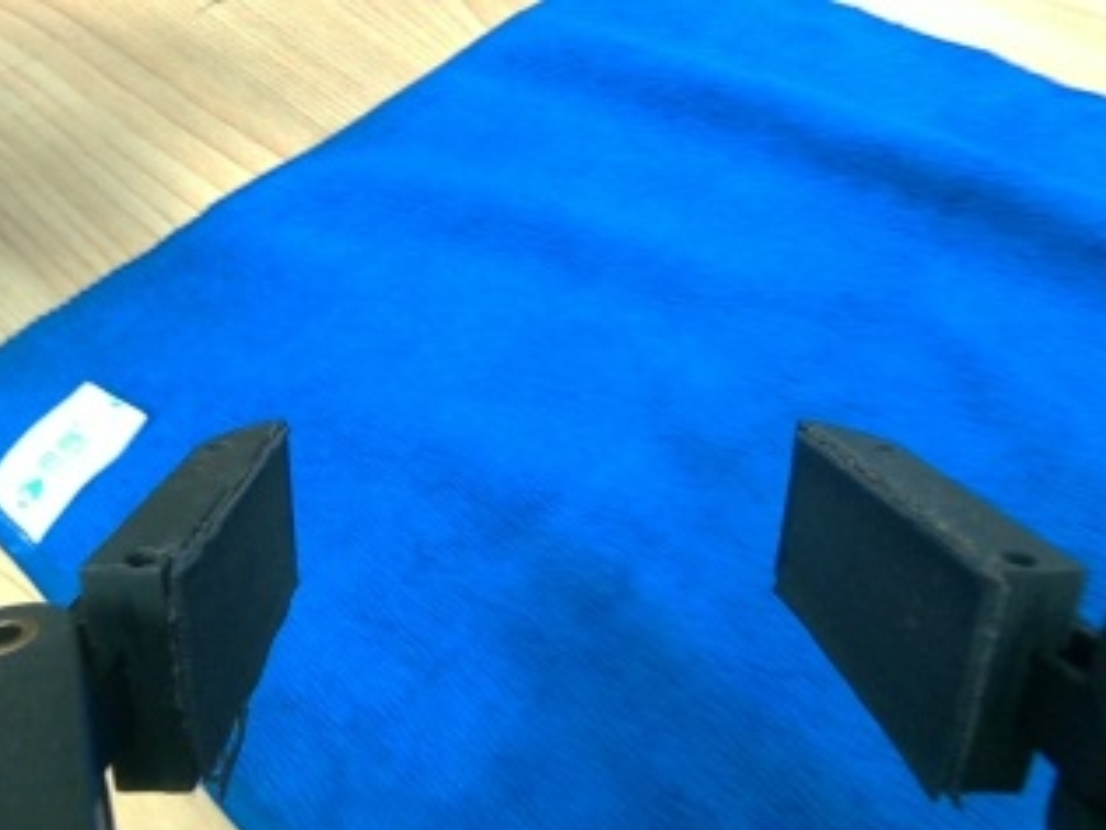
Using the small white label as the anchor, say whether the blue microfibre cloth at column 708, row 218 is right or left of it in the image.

Right

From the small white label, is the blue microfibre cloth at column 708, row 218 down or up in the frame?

Up

